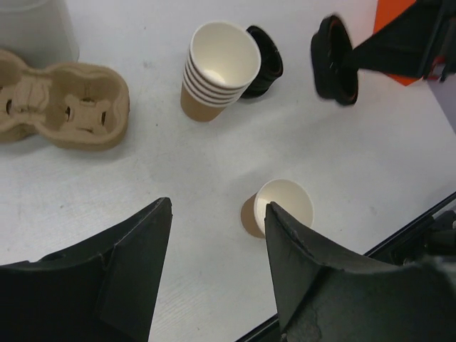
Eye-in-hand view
### Is the brown pulp cup carrier positioned to the left or right of the gripper in this frame?
left

### Give me the range from the camera to the brown pulp cup carrier. Answer in cm. Roughly is fine. Leave out the unit.
37

